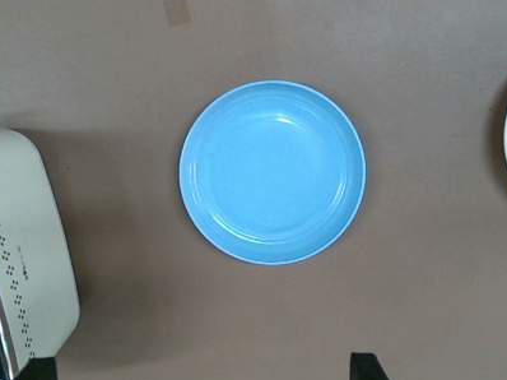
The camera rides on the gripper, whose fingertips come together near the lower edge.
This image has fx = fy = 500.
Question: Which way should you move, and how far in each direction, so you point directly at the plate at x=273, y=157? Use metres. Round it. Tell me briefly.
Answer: I'd say 0.05m to the right and 0.05m up.

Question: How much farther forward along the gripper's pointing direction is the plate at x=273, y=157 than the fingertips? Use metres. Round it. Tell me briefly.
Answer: Estimated 0.38m.

